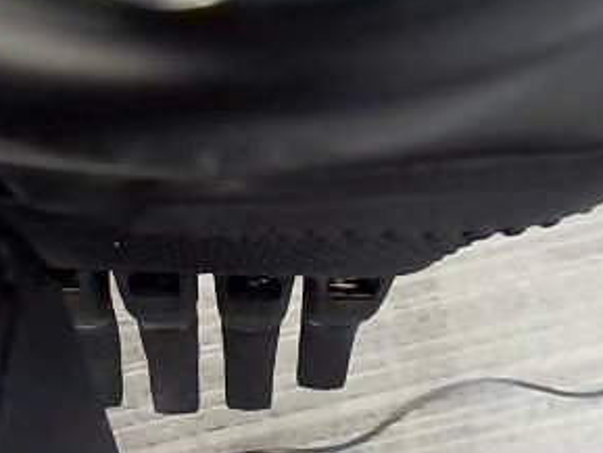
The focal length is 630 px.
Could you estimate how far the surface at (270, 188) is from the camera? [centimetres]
7.1 cm
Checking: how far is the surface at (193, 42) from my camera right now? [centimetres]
5.7 cm
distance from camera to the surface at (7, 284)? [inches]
2.5 in
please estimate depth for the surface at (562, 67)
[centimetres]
6.7 cm
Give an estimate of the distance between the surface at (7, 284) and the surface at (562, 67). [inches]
2.3 in
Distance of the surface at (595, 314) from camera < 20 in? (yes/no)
no
